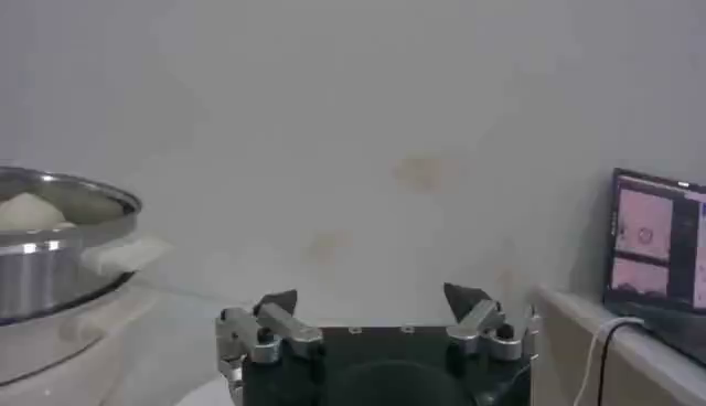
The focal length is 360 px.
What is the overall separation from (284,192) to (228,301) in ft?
0.787

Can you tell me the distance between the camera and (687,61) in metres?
0.686

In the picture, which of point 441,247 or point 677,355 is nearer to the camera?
point 677,355

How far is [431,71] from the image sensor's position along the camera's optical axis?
66.9 centimetres

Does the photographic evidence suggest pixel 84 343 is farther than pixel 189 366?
No

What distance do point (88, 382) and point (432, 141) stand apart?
1.995 ft

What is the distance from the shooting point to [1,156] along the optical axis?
654 millimetres

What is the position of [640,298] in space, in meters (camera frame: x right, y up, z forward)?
(0.523, -0.165, 0.652)

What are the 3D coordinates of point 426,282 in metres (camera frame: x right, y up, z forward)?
(0.142, -0.149, 0.721)

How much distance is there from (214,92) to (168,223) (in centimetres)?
26.4

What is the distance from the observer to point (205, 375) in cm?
48.2

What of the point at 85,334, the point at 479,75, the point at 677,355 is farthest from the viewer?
the point at 479,75

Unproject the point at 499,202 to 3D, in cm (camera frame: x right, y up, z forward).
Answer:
(28.1, 1.1, 70.4)

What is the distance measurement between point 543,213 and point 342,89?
0.460 metres

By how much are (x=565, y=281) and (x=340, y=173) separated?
50.5 cm

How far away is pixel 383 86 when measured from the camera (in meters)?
0.670

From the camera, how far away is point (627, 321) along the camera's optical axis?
0.547m

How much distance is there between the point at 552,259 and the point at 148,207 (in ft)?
2.627

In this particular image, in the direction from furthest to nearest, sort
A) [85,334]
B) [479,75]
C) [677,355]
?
1. [479,75]
2. [677,355]
3. [85,334]

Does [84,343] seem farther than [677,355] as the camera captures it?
No

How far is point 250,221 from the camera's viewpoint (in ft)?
2.280

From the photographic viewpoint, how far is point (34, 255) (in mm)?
282

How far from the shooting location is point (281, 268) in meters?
0.706
